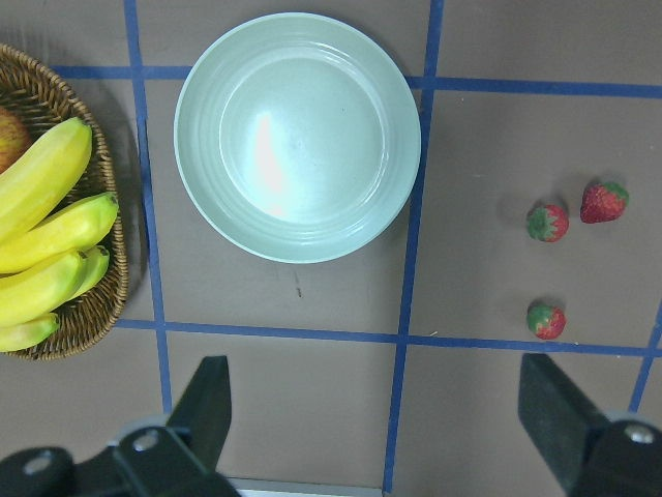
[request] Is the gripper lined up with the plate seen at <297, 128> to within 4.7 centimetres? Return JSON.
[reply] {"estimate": false}
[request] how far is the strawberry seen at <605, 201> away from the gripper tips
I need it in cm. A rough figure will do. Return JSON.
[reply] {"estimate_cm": 31}
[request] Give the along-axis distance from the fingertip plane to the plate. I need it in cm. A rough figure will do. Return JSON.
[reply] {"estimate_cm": 26}
